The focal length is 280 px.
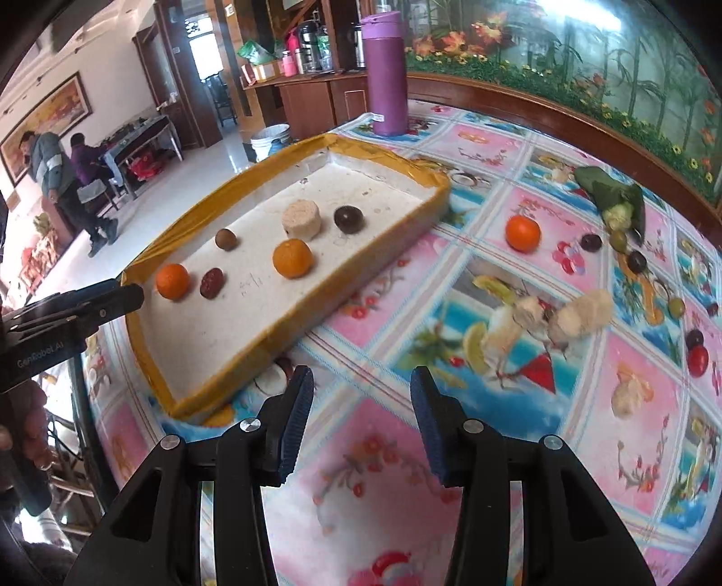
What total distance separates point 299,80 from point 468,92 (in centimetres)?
87.2

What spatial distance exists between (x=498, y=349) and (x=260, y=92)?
2178 millimetres

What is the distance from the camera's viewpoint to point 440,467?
6.7 cm

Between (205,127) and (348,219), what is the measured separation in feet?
12.593

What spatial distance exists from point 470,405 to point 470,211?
19.3 cm

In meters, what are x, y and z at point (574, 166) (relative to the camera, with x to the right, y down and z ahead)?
(0.333, -0.208, 0.294)

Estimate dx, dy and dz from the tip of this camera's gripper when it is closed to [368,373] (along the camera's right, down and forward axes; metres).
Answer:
(0.005, 0.010, 0.045)

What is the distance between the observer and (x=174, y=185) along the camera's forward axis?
226.6 cm

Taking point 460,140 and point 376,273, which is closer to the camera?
point 376,273

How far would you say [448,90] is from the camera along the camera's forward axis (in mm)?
915

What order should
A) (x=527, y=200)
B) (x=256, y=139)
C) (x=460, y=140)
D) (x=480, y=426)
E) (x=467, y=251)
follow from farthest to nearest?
(x=256, y=139), (x=460, y=140), (x=527, y=200), (x=467, y=251), (x=480, y=426)

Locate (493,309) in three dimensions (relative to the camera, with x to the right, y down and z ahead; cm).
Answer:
(10.0, 0.7, 18.9)

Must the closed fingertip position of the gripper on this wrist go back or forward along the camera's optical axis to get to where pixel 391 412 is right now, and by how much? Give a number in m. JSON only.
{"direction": "forward", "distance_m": 0.028}

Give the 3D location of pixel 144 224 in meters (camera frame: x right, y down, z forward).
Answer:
(-1.974, -0.707, 1.916)

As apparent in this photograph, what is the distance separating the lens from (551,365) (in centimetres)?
15.7

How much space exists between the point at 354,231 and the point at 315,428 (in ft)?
0.557

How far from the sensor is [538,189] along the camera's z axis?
0.908 ft

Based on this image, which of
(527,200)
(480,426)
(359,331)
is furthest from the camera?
(527,200)

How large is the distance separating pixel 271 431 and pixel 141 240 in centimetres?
253.7

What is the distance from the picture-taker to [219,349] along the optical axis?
0.636 feet

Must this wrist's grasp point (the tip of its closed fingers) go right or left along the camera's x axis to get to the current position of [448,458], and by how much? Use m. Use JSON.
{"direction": "right", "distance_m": 0.024}

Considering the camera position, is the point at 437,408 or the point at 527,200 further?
the point at 527,200

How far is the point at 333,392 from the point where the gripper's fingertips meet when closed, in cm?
4.8

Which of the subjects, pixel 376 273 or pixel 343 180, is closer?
pixel 376 273

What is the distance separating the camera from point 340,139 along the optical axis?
28.7 centimetres

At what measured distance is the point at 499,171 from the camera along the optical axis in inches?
11.98

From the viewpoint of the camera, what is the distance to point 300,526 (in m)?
0.118
